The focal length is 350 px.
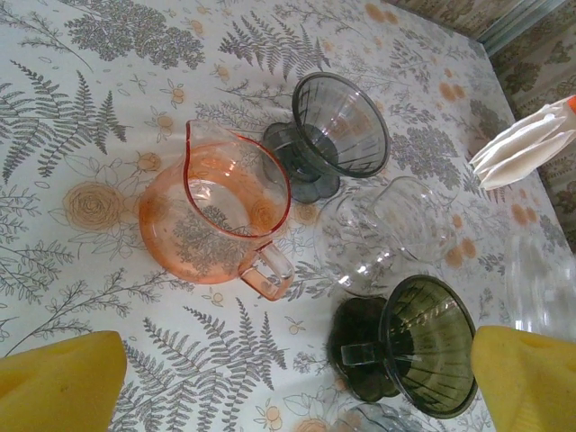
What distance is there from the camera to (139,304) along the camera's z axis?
0.828 feet

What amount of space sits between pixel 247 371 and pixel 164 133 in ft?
0.70

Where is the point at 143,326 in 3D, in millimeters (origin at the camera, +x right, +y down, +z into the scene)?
(-105, 78, 249)

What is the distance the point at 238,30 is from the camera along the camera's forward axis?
399 millimetres

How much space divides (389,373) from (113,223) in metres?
0.23

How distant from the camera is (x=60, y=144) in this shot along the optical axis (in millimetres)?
263

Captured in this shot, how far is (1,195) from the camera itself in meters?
0.23

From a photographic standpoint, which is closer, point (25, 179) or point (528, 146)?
point (25, 179)

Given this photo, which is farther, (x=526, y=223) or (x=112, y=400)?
(x=526, y=223)

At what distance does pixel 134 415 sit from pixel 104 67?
0.28 m

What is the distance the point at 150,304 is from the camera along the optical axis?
0.26m

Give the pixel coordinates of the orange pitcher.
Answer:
[217,217]

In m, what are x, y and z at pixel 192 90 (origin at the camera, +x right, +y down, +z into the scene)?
(-0.096, -0.123, 0.339)

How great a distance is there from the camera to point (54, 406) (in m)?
0.07

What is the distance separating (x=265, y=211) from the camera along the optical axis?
0.31 m

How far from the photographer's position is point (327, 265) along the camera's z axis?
342 millimetres

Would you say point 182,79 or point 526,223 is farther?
point 526,223

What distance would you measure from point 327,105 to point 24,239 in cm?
26.7
